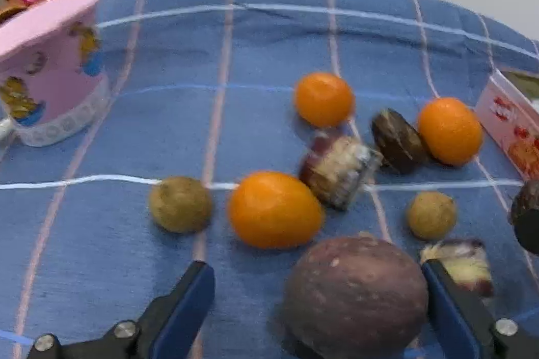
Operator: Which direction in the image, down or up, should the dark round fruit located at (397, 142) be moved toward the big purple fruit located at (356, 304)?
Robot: down
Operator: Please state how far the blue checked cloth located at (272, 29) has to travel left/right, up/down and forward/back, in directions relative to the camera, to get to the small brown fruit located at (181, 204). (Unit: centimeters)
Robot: left by 2.1 cm, down by 14.2 cm, back by 11.9 cm
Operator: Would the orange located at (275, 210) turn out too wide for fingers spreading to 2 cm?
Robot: yep
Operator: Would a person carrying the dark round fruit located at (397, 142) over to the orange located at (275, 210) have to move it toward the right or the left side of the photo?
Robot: left
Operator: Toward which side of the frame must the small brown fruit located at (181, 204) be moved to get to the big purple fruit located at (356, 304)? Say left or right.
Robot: right
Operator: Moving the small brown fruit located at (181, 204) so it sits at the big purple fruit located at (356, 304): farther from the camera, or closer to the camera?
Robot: closer
